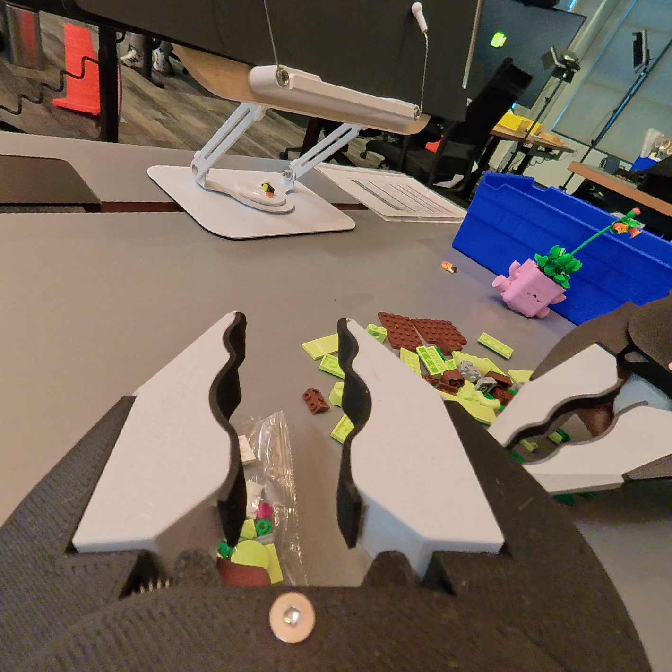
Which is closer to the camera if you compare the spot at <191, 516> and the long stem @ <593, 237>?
The closer one is the spot at <191, 516>.
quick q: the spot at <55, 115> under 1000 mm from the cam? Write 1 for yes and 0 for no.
0
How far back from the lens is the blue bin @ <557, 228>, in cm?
Estimated at 50.2 cm.
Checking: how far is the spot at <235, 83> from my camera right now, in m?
0.283 m.
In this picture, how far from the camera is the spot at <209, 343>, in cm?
About 11.0 cm.
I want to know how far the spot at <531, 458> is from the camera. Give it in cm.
I'd say 28.0 cm.
